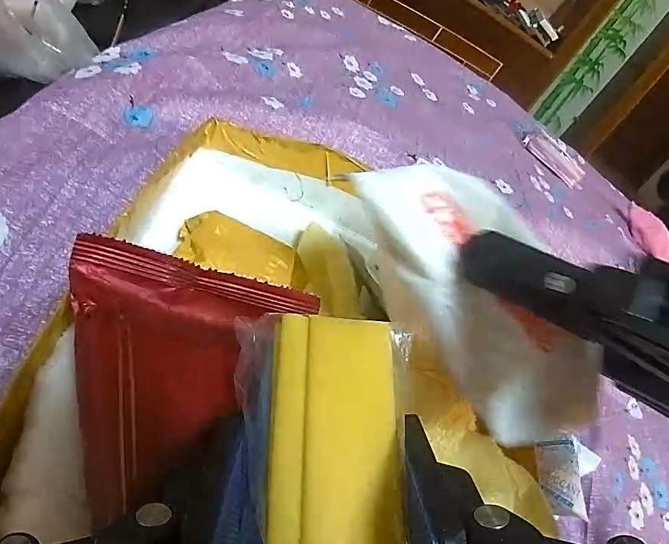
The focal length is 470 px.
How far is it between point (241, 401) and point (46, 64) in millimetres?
862

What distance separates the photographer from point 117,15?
873mm

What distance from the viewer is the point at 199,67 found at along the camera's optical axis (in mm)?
318

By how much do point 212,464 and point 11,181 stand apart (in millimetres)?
185

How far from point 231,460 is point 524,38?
4.338 feet

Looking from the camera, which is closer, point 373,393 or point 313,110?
point 373,393

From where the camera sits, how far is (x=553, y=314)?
4.90 inches

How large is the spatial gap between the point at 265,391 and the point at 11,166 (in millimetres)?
184

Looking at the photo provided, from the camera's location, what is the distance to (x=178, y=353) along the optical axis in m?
0.12

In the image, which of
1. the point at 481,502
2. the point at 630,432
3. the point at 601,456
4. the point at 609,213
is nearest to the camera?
the point at 481,502

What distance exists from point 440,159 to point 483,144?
12.4 cm

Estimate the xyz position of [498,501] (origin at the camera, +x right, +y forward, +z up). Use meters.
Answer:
(0.059, 0.146, -0.079)

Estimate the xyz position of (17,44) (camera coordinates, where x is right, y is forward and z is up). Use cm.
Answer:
(-54.2, 62.1, 41.4)

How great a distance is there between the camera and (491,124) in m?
0.60

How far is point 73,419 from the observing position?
0.11 meters

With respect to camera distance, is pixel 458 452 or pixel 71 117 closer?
pixel 458 452

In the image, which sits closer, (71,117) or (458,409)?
(458,409)

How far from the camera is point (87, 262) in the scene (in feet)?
0.40

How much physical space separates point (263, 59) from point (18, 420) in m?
0.36

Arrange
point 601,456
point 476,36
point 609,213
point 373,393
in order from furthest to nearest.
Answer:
1. point 476,36
2. point 609,213
3. point 601,456
4. point 373,393

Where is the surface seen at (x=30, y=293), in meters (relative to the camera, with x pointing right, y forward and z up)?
(-0.124, 0.165, -0.006)

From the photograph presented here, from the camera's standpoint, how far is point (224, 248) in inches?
7.53

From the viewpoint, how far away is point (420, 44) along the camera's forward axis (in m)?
0.67
